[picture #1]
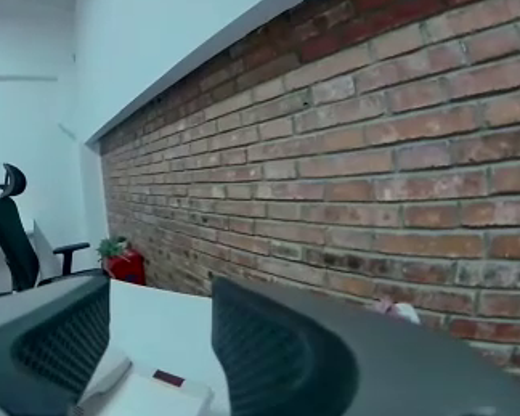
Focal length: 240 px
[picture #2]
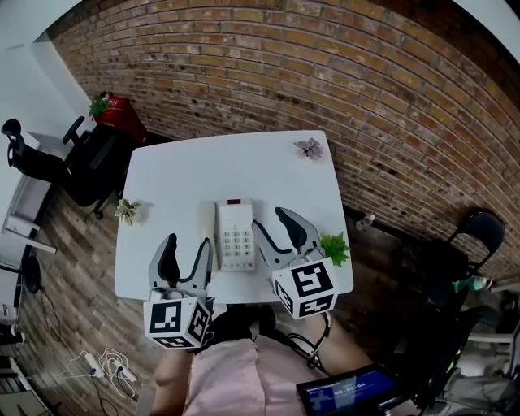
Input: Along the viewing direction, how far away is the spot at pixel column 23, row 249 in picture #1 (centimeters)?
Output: 80.2 centimeters
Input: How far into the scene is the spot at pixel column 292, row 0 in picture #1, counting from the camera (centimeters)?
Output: 47.2 centimeters
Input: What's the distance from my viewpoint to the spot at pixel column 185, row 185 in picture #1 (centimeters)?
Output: 99.6 centimeters
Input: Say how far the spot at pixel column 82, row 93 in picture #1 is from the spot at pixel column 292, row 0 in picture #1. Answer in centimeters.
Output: 190.1 centimeters
